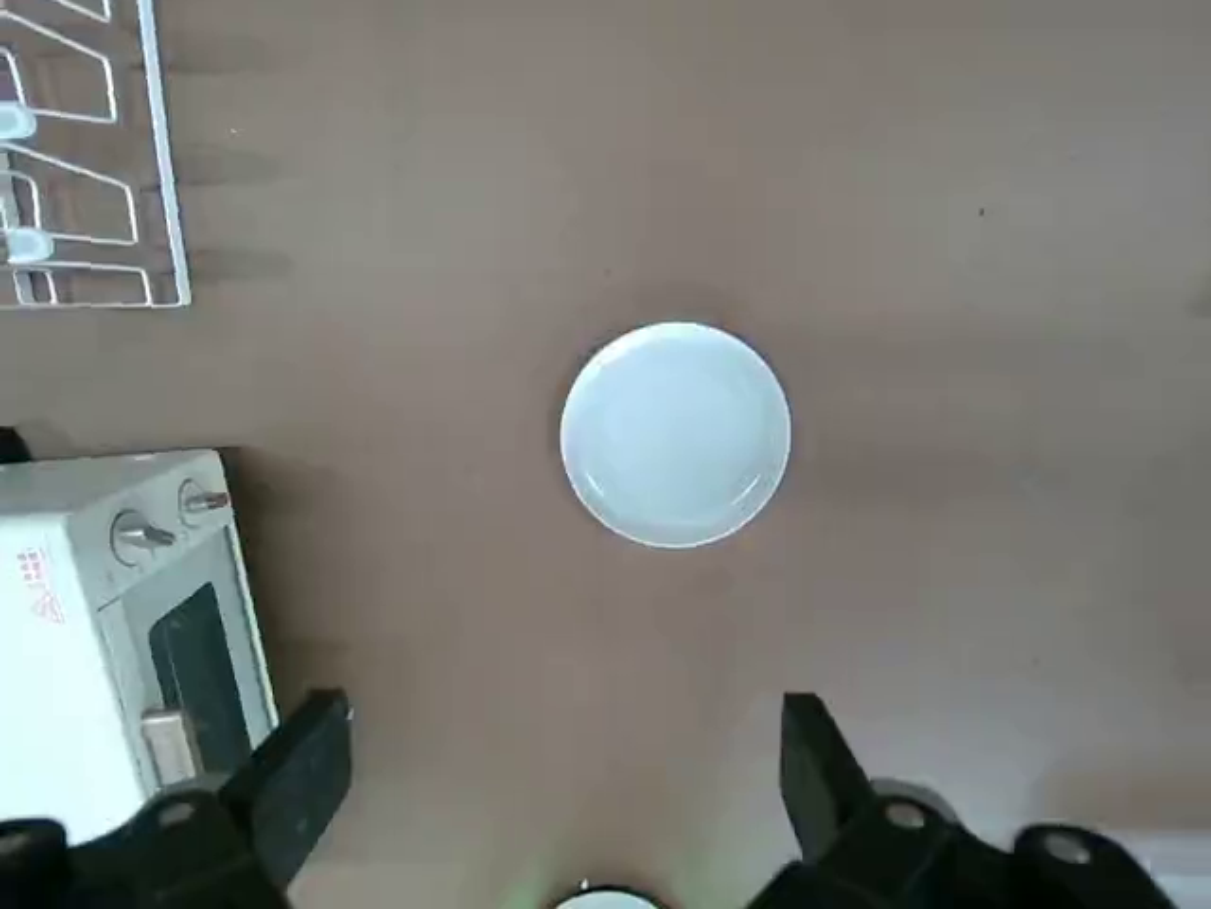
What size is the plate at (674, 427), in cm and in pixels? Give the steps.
Physical size ≈ 18.4 cm
Opposite edges: (561, 435), (789, 435)
Size in pixels = 789 - 561 = 228 px
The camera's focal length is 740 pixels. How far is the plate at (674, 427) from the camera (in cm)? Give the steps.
Depth = focal length × physical size / size in pixels = 740 × 18.4 / 228 = 59.7 cm
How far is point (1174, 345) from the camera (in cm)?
57.9
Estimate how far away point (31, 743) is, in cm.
46.4
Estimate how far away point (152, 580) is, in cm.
50.1
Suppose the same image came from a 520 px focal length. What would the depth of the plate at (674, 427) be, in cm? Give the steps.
Depth = focal length × physical size / size in pixels = 520 × 18.4 / 228 = 42.0 cm
